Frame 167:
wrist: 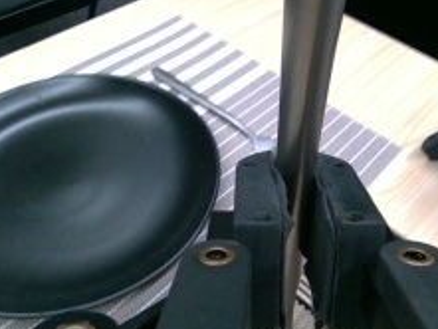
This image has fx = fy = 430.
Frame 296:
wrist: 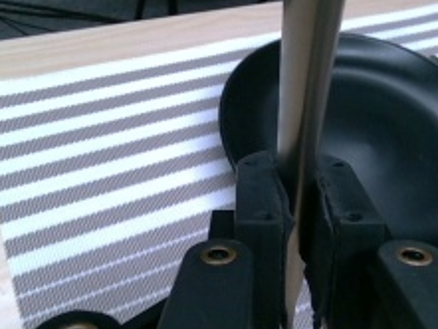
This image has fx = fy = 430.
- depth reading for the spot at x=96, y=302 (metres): 0.225
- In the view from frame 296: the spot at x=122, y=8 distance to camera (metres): 1.465
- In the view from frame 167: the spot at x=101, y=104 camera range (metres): 0.368
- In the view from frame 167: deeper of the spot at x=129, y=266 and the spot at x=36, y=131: spot at x=36, y=131
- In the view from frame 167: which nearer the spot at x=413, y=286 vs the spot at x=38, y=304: spot at x=413, y=286
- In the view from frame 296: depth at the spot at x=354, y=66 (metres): 0.341
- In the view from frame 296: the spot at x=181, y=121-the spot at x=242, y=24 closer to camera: spot at x=181, y=121
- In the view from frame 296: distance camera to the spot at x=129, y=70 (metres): 0.335
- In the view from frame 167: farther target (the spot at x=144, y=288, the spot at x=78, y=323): spot at x=144, y=288
